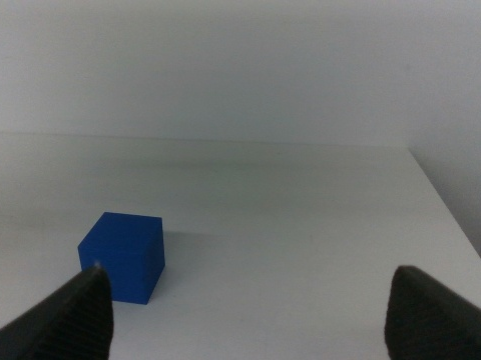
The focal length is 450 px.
sideways move needed to align with the blue cube at (122, 243)?
Answer:
8.5 cm left, roughly.
Would the gripper still be short of the blue cube at (122, 243) after advancing 9 cm in the direction it points? Yes or no?
Answer:
yes
